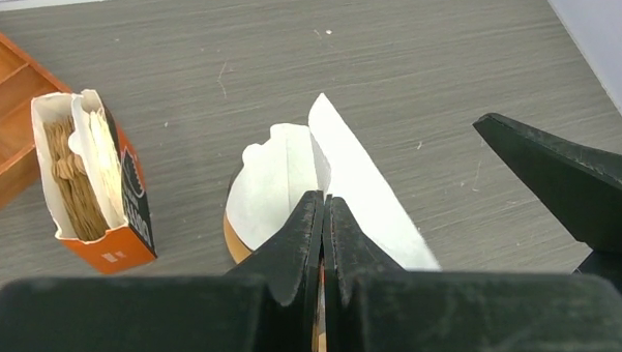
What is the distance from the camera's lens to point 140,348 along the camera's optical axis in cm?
3.3

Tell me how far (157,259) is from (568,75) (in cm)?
63.3

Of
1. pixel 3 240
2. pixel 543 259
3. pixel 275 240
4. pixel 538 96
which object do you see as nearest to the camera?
pixel 275 240

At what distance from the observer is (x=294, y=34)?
0.625 meters

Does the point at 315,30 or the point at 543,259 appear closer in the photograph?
the point at 543,259

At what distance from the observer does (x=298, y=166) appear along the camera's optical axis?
0.342m

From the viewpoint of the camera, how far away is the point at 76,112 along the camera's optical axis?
0.364 m

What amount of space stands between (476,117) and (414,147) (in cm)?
10.9

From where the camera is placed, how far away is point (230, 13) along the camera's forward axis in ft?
2.053

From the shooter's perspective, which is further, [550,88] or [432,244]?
[550,88]

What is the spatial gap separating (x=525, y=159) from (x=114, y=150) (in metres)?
0.325

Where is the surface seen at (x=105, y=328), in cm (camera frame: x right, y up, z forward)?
(-1.5, -1.1, 3.3)

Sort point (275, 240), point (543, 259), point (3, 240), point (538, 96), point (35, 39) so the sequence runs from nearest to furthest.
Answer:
1. point (275, 240)
2. point (3, 240)
3. point (543, 259)
4. point (35, 39)
5. point (538, 96)

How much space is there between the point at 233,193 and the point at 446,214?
30.9cm

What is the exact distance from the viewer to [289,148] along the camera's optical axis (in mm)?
346

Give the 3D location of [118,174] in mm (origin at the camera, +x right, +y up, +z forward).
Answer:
(-159, 2, 374)

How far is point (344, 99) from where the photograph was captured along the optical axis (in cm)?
59.0

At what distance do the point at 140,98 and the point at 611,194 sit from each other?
520 millimetres

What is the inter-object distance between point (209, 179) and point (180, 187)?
0.109ft

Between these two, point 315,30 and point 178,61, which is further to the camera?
point 315,30

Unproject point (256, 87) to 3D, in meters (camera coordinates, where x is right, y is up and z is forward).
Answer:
(-0.071, 0.116, 0.582)

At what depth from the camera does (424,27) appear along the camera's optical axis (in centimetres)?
66.3

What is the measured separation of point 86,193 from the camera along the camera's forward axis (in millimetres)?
401
